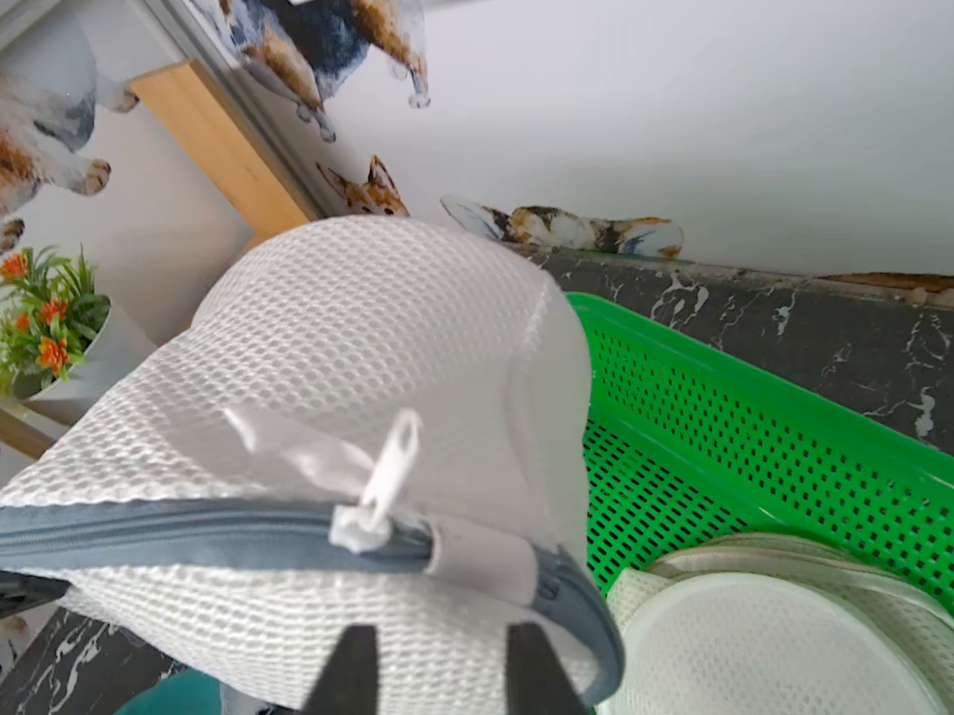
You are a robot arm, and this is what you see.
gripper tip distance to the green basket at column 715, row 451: 0.345 metres
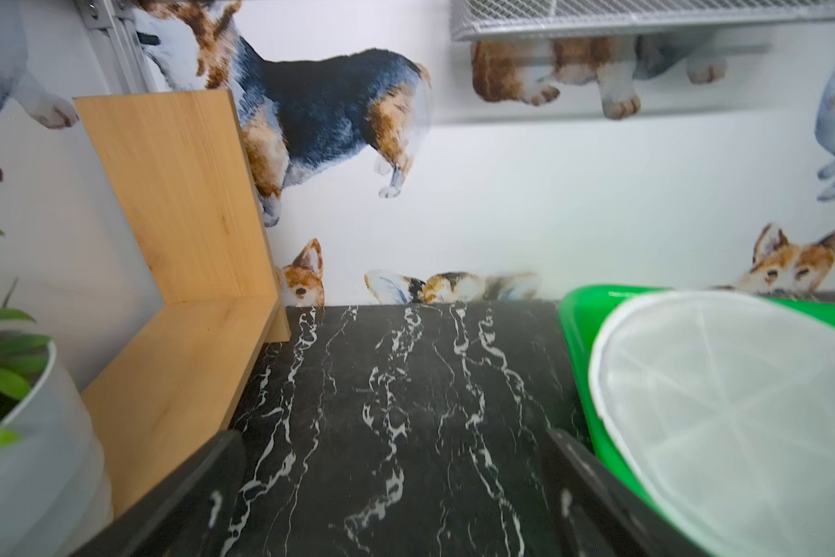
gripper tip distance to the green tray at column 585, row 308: 0.332 metres
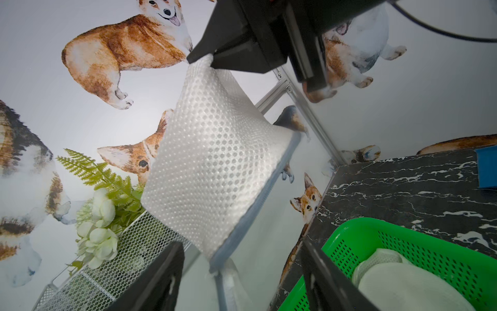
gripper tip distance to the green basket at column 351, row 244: 0.431 metres
